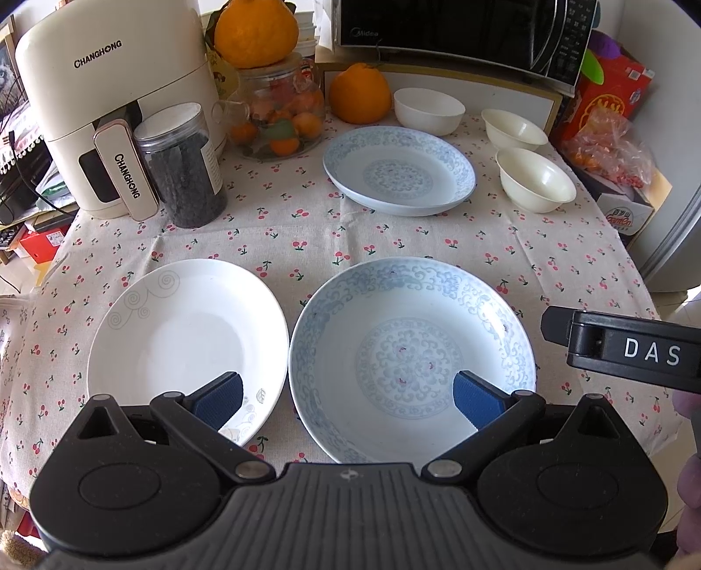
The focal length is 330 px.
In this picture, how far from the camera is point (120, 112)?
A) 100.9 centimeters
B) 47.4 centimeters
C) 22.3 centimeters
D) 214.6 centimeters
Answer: C
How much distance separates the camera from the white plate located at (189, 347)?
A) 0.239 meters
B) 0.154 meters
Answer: A
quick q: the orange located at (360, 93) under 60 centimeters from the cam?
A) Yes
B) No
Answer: A
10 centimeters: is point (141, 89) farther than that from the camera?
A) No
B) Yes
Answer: B
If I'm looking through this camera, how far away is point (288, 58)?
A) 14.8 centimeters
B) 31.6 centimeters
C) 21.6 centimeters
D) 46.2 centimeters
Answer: B
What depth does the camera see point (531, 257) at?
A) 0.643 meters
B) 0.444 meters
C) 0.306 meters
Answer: C
